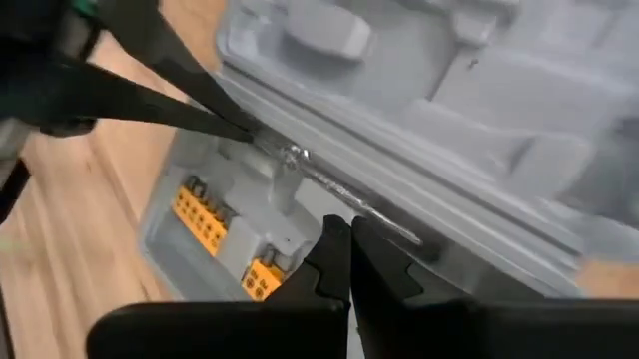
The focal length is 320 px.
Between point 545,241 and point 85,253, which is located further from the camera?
point 85,253

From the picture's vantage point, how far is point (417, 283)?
0.063 meters

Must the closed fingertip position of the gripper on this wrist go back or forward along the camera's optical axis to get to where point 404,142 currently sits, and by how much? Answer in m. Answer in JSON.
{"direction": "forward", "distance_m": 0.026}

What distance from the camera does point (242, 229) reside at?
16.9 cm

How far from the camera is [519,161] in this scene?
115mm

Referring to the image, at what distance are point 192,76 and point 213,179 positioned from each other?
0.211 feet

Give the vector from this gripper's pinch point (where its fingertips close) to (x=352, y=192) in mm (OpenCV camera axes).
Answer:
(4, -13, 35)

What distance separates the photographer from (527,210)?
110 mm

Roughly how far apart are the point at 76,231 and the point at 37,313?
4.60 inches

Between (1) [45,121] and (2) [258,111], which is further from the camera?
(2) [258,111]

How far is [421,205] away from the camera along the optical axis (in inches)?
4.89

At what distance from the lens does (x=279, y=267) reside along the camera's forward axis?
162 millimetres

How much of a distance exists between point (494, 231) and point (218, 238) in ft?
0.441

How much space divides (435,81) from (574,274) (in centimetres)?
8.5

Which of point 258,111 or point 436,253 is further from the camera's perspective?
point 258,111

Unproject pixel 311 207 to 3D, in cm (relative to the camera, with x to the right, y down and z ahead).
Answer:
(-0.4, 1.3, 15.4)

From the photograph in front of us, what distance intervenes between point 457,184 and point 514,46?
0.056 m

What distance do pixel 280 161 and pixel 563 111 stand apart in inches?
4.61

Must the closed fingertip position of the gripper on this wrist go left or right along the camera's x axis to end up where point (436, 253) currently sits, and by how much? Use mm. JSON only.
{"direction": "right", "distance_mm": 35}

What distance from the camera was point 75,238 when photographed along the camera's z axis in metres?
0.303

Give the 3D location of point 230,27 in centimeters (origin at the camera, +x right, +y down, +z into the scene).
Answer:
(-4.9, -8.3, 17.4)

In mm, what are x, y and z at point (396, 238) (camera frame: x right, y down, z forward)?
(32, 24, 133)

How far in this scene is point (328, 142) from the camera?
5.78 inches

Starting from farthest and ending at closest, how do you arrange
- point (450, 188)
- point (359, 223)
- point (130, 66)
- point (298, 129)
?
1. point (130, 66)
2. point (298, 129)
3. point (450, 188)
4. point (359, 223)

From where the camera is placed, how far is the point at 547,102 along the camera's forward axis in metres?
0.112

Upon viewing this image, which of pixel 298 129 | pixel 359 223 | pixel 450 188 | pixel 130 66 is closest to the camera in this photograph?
pixel 359 223

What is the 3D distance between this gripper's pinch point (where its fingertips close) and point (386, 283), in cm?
4.5
